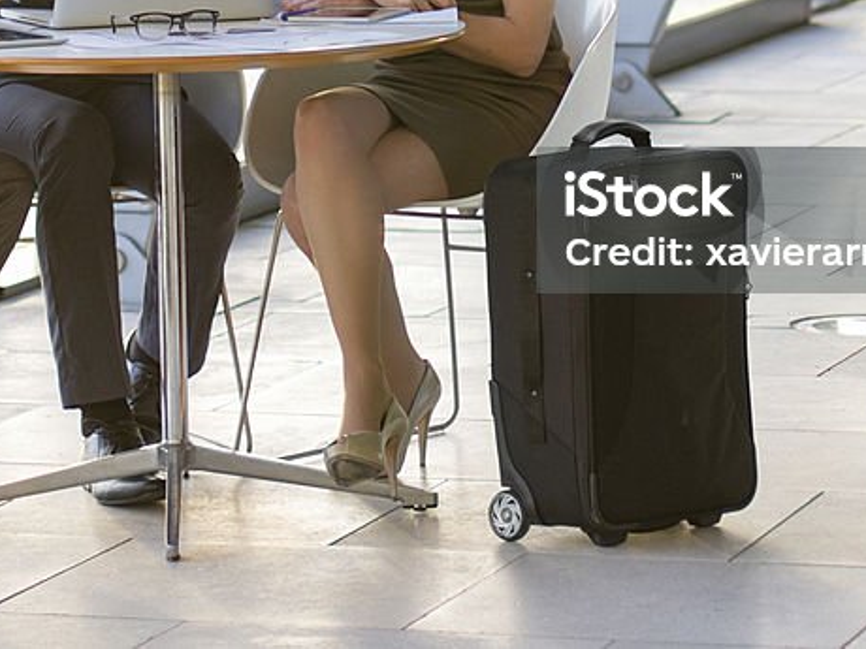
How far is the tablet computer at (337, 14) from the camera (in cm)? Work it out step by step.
Endpoints: (279, 13), (412, 13)
Physical size: about 19.8 cm
Size in pixels = 412 - 279 = 133 px
Focal length: about 5540 px
Distance from the camera = focal length * physical size / size in pixels = 5540 * 19.8 / 133 = 824.8 cm
